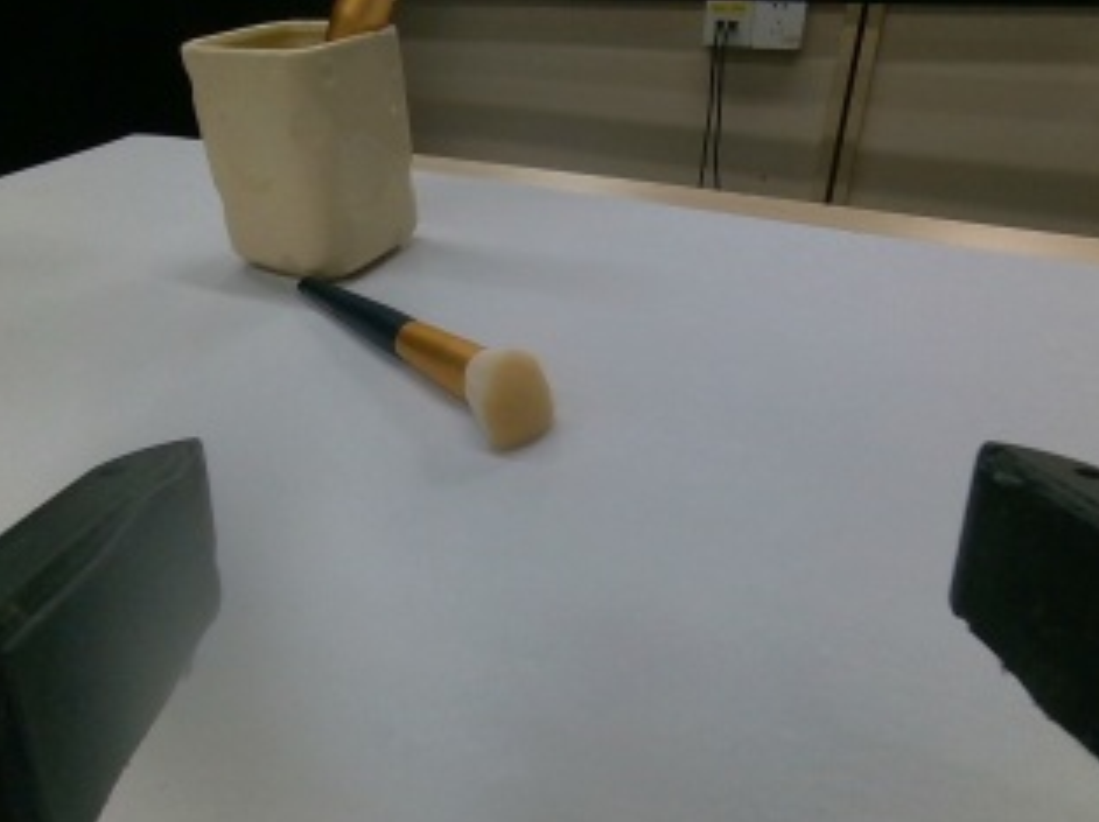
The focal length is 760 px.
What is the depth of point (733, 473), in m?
0.246
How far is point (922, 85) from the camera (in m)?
1.283
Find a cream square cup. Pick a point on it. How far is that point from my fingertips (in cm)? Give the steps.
Where the fingertips would meet: pixel (573, 459), depth ≈ 11.2 cm
Cream square cup: pixel (302, 148), depth ≈ 33.8 cm
Forward = object depth - fingertip depth = 33.8 - 11.2 = 22.6 cm
Right of the fingertips ≈ -10.3 cm
Down from the fingertips ≈ -12.5 cm
Distance = √(forward² + right² + down²) = √(22.6² + (-10.3)² + (-12.5)²) = 27.8 cm
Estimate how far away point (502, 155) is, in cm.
168.6
